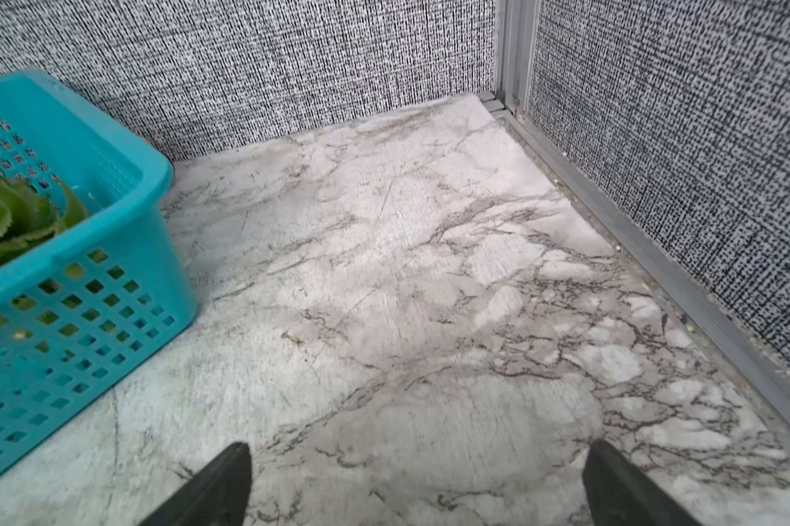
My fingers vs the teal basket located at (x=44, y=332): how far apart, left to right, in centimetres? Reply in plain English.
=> Roughly 18.5 cm left.
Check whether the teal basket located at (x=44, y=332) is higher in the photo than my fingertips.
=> Yes.
